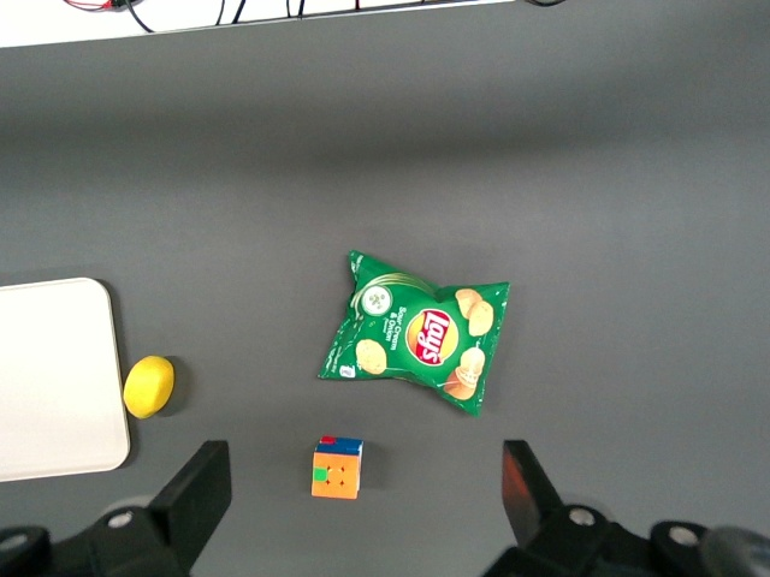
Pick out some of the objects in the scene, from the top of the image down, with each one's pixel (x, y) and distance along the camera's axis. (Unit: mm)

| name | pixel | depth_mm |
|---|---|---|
| green chip bag | [397, 323] | 550 |
| yellow lemon | [148, 387] | 581 |
| colorful puzzle cube | [336, 460] | 565 |

